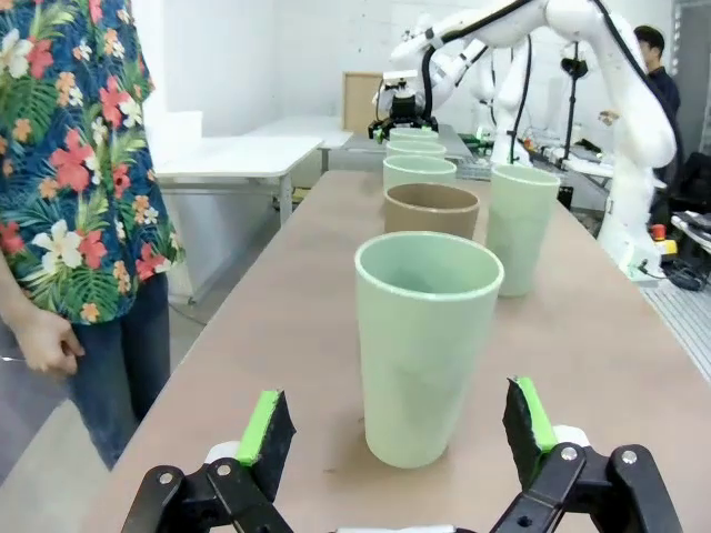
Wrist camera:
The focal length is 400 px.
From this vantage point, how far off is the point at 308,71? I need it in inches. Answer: In camera coordinates, the point at 308,71 has a depth of 131.9 in.
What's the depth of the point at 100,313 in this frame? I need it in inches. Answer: The depth at the point at 100,313 is 20.8 in.
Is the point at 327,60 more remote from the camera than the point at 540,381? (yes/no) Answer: Yes
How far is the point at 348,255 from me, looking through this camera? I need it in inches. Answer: Relative to the camera, the point at 348,255 sits at a depth of 23.8 in.
